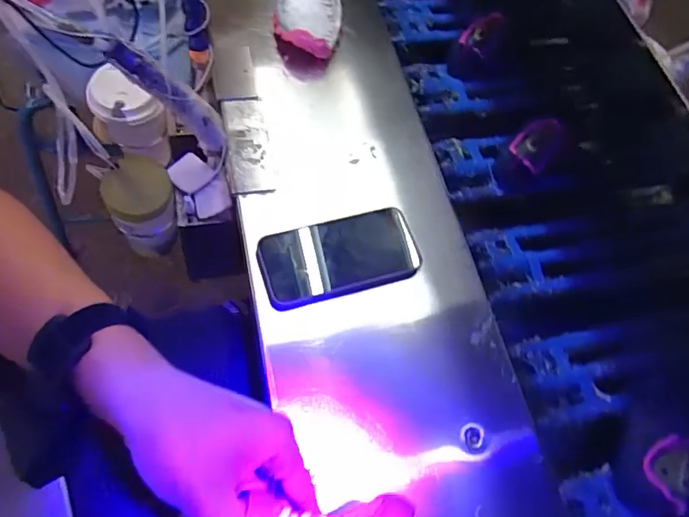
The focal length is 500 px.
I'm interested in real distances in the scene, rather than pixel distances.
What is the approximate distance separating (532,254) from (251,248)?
341mm

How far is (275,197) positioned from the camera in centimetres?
55.1

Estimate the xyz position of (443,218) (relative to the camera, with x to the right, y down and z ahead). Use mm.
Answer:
(116, -47, 581)

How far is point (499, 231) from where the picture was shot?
0.623 metres

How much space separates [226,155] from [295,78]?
0.575 feet

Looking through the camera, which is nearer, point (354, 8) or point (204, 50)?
point (204, 50)

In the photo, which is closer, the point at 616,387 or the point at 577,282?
the point at 616,387

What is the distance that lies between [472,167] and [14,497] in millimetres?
594

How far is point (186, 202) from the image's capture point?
1.878 ft

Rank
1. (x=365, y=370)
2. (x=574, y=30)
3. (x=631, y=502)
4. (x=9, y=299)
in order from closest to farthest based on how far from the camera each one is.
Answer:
1. (x=9, y=299)
2. (x=631, y=502)
3. (x=365, y=370)
4. (x=574, y=30)

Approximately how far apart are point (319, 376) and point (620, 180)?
59.9cm

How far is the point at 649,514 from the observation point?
499mm

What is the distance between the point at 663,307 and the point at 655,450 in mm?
217

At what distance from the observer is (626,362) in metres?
0.575

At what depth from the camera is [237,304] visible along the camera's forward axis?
2.148 feet

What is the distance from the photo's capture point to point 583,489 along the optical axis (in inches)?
19.72

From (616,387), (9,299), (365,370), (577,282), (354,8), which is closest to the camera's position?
(9,299)

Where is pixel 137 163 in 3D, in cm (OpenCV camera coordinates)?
(-24.2, -11.1, 57.9)

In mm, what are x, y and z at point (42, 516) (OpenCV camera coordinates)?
(-228, 195, 372)

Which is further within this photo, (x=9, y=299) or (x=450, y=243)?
(x=450, y=243)

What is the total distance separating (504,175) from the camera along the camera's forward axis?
2.169 ft

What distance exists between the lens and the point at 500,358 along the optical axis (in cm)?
51.0

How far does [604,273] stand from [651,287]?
0.208ft
